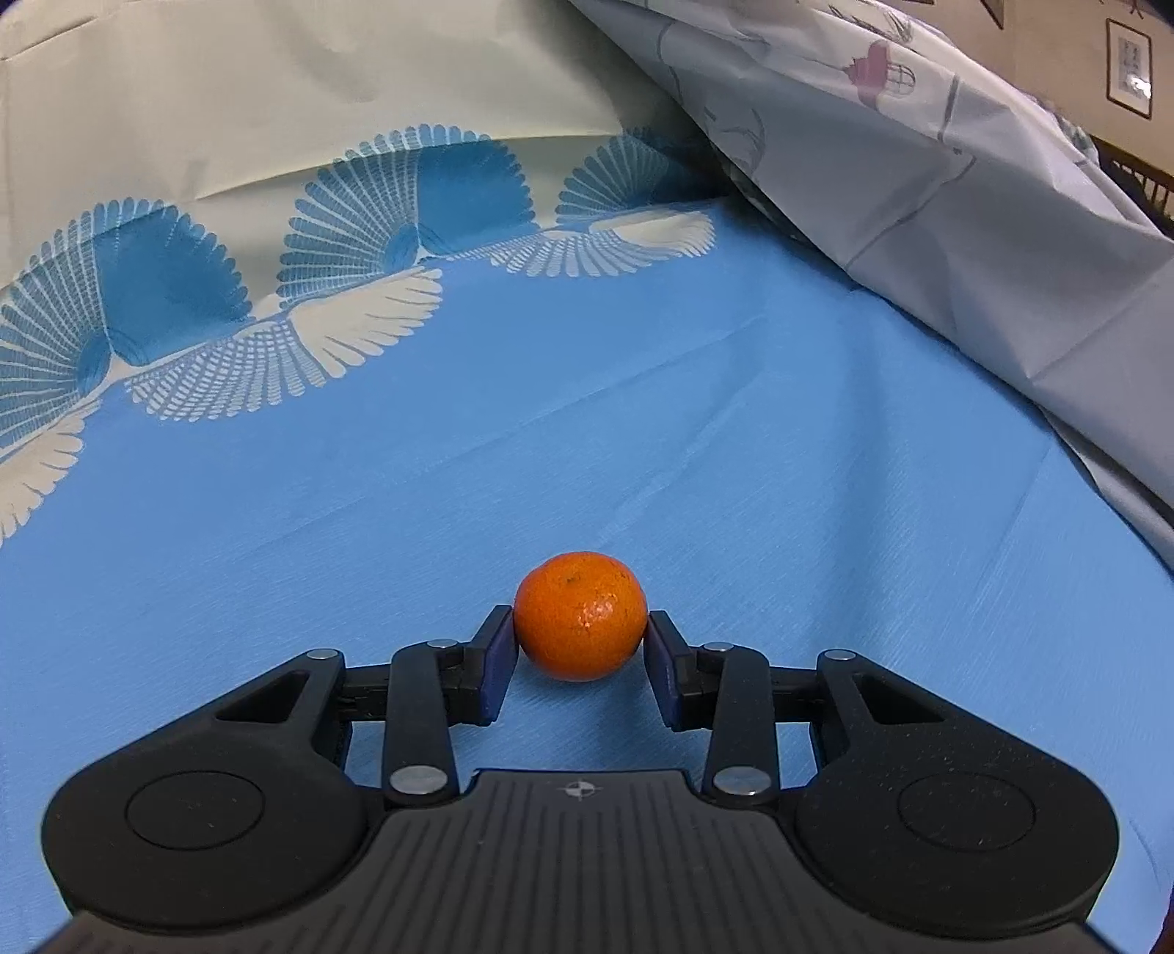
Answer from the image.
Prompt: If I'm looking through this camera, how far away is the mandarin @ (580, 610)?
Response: 12.6 centimetres

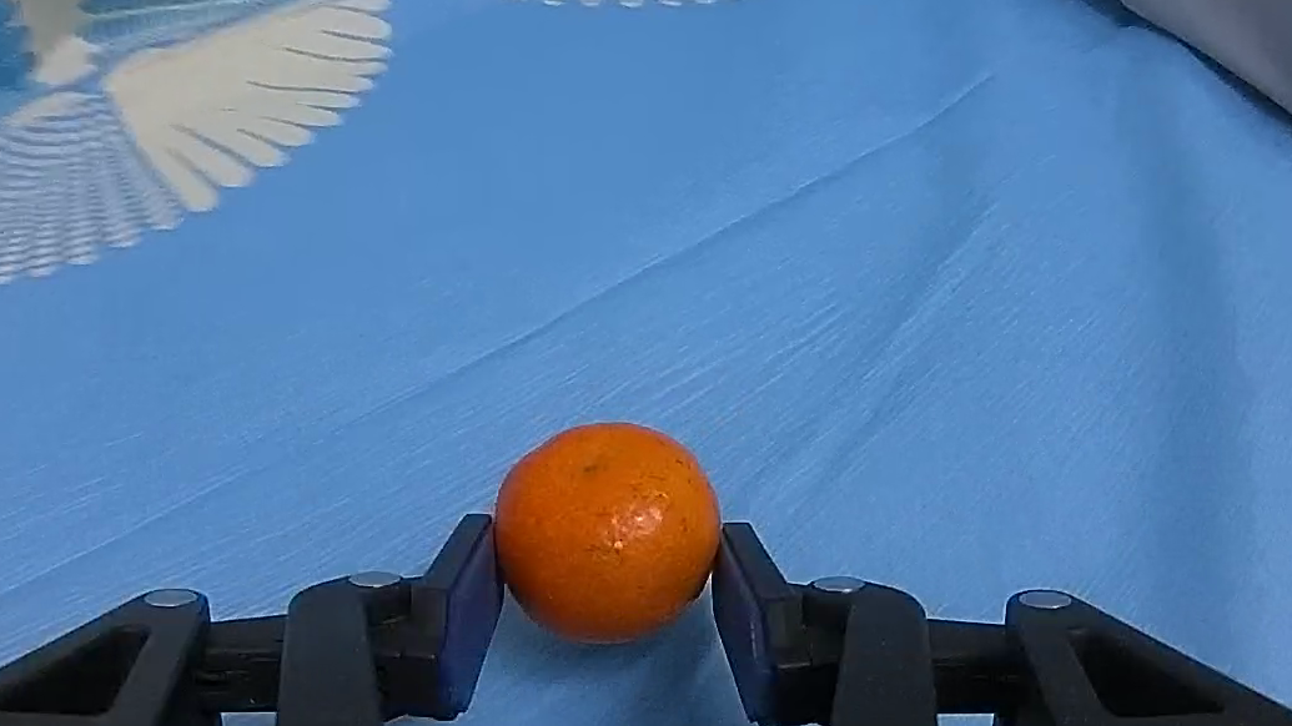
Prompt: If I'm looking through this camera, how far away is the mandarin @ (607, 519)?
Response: 12.6 centimetres

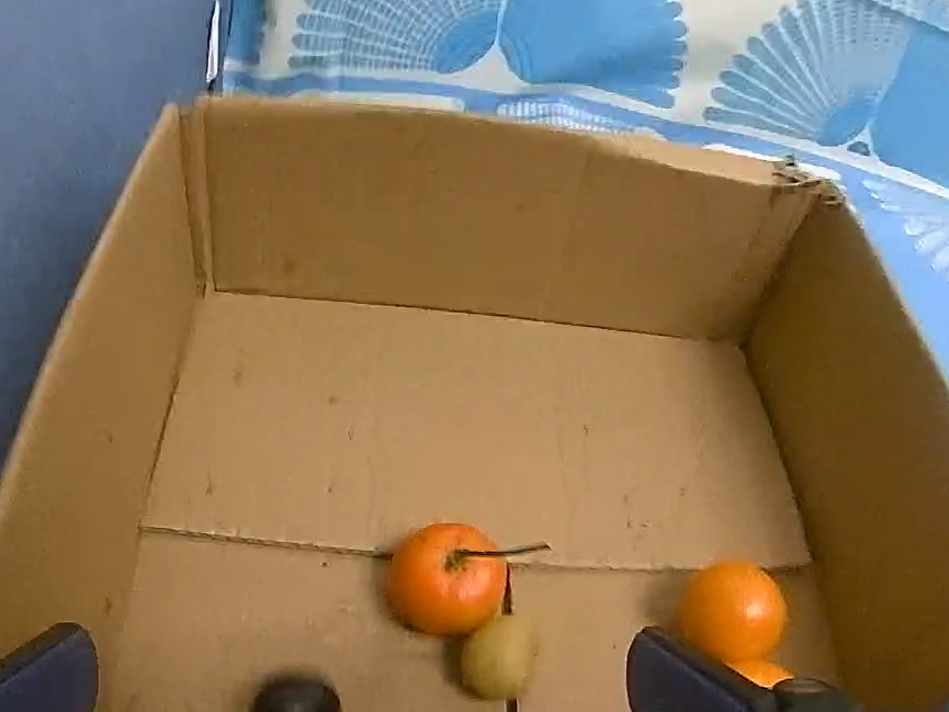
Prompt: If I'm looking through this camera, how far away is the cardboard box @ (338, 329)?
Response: 36.4 centimetres

